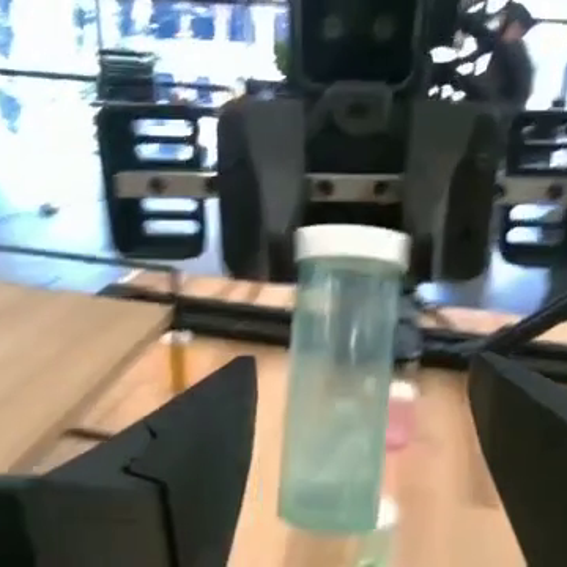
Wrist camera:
1. Distance from the end of the fingers to the bottle, please. Give it in cm.
About 0.6 cm
